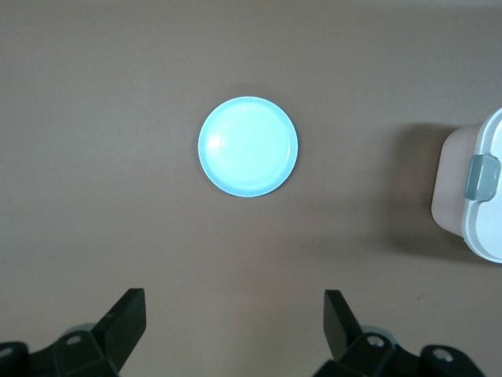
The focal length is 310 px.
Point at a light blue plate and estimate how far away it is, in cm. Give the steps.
Location: (248, 146)
Endpoints: (248, 96), (248, 197)
Size in the image = 197 − 96 = 101 px
True size ≈ 18.7 cm
Depth = focal length × true size ÷ size in the image = 310 × 18.7 ÷ 101 = 57.4 cm
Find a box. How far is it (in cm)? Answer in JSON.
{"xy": [480, 188], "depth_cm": 42.9}
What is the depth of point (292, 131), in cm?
56.4
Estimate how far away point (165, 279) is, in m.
0.61
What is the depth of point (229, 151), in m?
0.58
